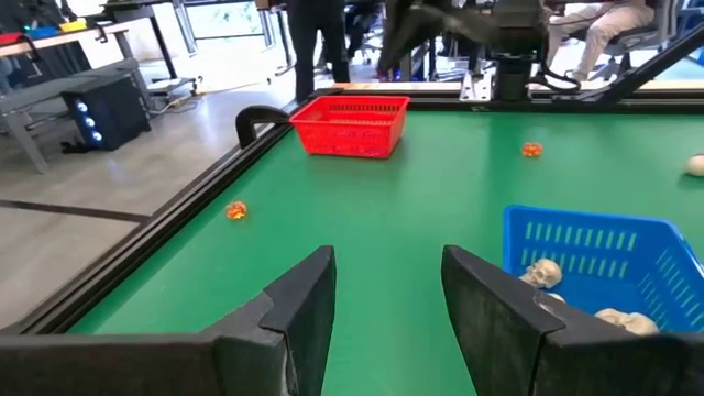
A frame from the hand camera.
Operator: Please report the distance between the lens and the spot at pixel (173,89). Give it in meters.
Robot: 3.48
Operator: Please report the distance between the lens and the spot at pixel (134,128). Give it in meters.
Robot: 2.71
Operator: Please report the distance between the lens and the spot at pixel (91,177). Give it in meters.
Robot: 2.23
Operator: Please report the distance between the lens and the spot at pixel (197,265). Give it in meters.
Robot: 0.35
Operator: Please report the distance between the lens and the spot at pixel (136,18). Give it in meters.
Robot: 3.04
